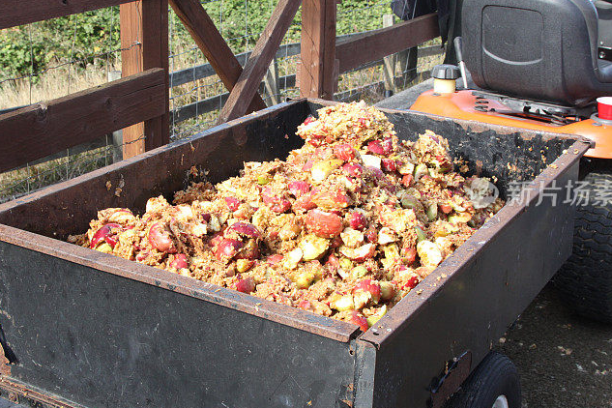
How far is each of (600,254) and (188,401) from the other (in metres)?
2.38

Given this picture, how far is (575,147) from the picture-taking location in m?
3.29

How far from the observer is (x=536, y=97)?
407 centimetres

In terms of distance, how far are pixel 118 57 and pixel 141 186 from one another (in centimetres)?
614

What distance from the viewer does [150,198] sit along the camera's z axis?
121 inches

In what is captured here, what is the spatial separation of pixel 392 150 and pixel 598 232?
112 cm

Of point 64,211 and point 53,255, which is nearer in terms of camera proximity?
point 53,255

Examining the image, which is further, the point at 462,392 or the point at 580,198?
the point at 580,198

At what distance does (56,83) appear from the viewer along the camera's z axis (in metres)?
7.28

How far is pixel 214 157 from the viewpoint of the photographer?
136 inches

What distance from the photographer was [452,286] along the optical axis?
2158 millimetres

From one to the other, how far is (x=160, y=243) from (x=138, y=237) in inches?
4.1

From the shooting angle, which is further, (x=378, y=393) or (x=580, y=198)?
(x=580, y=198)

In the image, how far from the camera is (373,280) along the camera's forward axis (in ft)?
7.99

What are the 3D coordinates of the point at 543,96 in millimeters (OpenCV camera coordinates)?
(1223, -554, 4021)

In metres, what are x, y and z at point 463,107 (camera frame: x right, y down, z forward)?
(0.86, -0.52, 4.26)

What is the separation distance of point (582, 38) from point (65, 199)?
253 cm

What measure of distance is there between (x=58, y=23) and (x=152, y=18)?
21.2 feet

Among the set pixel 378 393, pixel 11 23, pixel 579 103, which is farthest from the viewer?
pixel 579 103

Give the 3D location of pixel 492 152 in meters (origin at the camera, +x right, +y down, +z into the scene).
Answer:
(0.87, -0.24, 3.64)

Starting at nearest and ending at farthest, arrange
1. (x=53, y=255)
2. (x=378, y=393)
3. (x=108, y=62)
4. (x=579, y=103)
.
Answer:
(x=378, y=393) → (x=53, y=255) → (x=579, y=103) → (x=108, y=62)

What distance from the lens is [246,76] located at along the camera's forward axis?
4.72 metres

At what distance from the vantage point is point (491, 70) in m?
4.11
